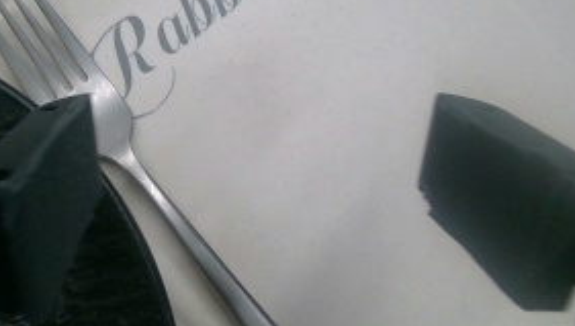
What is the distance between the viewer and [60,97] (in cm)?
13.5

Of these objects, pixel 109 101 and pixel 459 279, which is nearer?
pixel 109 101

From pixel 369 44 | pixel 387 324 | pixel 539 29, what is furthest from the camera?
pixel 539 29

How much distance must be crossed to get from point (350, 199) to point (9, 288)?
117 millimetres

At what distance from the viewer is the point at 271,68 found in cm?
16.2

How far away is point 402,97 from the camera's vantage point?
0.582 feet

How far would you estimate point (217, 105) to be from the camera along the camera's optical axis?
0.153 metres

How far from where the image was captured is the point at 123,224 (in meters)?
0.113

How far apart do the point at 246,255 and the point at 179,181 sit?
0.033 meters

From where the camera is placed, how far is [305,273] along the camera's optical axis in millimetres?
150

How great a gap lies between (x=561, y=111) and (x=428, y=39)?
6.7cm

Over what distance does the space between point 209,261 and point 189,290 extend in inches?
0.42

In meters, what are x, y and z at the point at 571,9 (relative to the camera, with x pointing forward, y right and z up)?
(0.221, 0.130, 0.071)

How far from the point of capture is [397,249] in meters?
0.163

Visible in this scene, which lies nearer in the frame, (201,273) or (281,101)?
(201,273)

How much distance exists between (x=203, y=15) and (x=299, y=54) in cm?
3.8

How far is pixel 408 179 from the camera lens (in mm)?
170

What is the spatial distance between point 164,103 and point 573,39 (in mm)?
187

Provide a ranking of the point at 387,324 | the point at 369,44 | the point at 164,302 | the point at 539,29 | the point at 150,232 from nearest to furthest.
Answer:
1. the point at 164,302
2. the point at 150,232
3. the point at 387,324
4. the point at 369,44
5. the point at 539,29

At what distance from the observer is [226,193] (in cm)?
14.7

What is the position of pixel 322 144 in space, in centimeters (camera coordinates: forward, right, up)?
(16.2, 1.2, 0.7)

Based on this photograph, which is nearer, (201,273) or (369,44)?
(201,273)

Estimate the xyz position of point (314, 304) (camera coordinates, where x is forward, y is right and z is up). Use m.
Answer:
(0.149, 0.008, -0.047)
